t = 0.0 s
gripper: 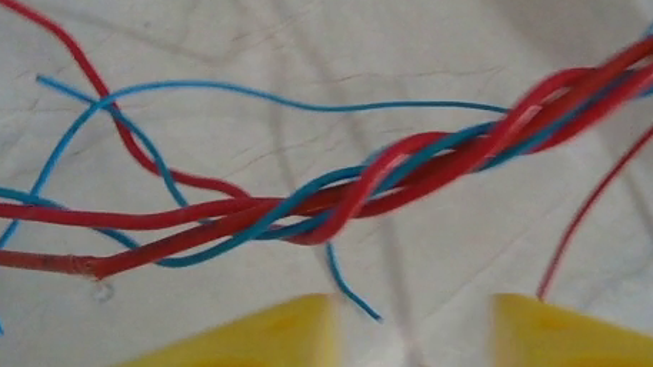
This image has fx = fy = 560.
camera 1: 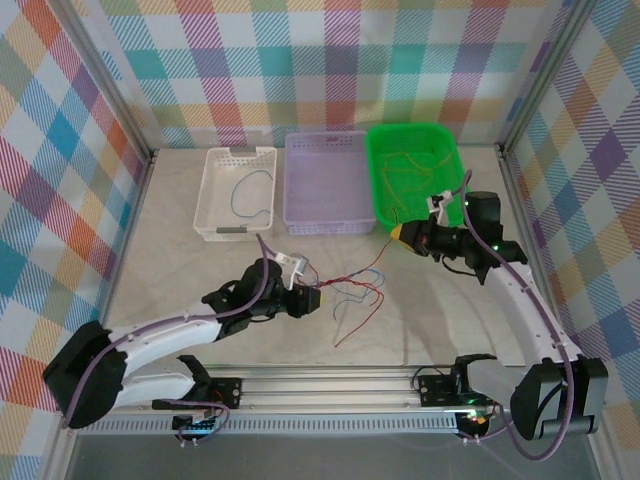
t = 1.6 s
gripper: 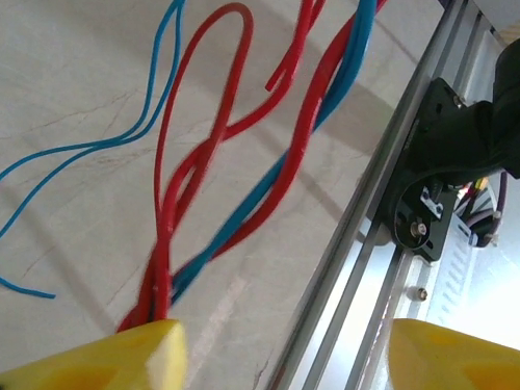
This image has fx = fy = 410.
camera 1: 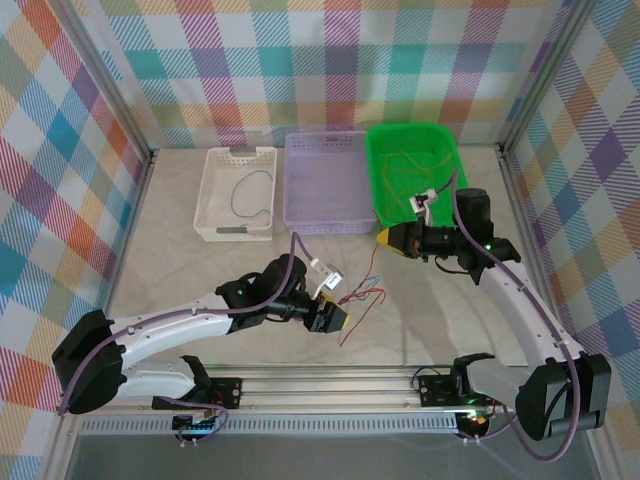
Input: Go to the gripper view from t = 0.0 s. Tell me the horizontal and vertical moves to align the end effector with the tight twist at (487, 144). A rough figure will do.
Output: right 1 centimetre, up 3 centimetres
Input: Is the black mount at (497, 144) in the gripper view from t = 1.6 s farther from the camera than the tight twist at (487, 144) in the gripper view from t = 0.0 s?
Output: yep
